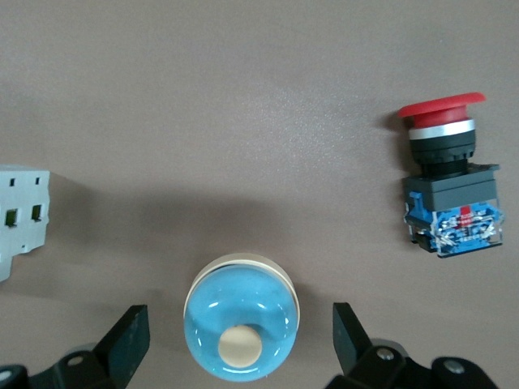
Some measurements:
**Question:** Find a blue bell and give the pixel.
**Answer:** (242, 328)

